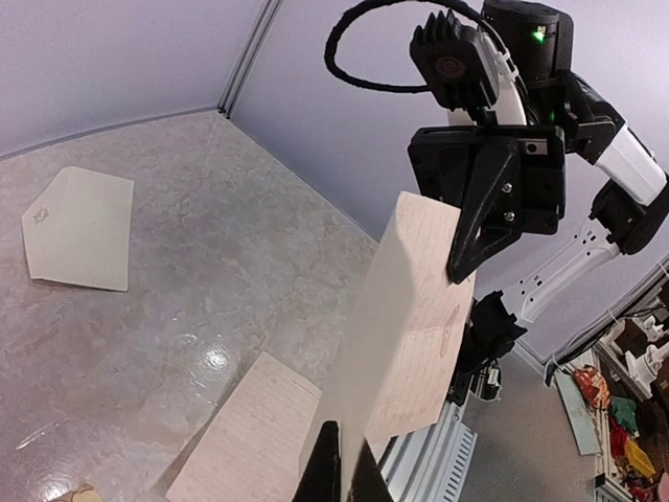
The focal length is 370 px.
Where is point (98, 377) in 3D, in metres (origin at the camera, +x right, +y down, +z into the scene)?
(-0.248, 0.131, 0.317)

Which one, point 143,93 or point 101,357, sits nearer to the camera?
point 101,357

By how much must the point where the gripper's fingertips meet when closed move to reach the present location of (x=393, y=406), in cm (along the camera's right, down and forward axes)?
(3.1, 3.5, 9.8)

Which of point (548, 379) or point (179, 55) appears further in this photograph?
point (548, 379)

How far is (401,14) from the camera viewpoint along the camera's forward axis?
624 millimetres

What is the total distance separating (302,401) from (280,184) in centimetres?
45.8

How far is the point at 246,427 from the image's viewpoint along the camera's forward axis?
361 millimetres

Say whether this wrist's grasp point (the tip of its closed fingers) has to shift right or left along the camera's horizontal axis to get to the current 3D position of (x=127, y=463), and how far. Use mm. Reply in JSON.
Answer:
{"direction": "left", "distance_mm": 201}

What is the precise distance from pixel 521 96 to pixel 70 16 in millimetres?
603

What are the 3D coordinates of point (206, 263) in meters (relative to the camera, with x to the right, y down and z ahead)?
(-0.182, 0.016, 0.502)

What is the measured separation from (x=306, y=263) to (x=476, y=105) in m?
0.456

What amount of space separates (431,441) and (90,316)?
47.5 cm

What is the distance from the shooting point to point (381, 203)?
31.87 inches

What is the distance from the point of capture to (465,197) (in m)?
0.183

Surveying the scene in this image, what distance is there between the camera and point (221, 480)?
308 mm

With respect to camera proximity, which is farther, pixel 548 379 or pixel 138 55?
pixel 548 379

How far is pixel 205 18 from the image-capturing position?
0.613 metres

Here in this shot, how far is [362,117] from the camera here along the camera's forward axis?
752 millimetres

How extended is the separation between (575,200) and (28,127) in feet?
3.265

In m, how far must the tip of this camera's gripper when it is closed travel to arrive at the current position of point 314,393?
0.339

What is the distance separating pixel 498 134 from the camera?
0.197m

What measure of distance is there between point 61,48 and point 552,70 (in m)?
0.641

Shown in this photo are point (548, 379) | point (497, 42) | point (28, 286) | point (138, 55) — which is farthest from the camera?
point (548, 379)

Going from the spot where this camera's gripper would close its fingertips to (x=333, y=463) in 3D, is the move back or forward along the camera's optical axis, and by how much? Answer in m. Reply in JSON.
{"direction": "back", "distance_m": 0.023}

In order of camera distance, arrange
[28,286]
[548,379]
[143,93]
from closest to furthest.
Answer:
[28,286] → [143,93] → [548,379]

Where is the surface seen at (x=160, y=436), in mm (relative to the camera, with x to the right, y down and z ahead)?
(-177, 186, 312)

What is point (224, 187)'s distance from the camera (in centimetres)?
63.8
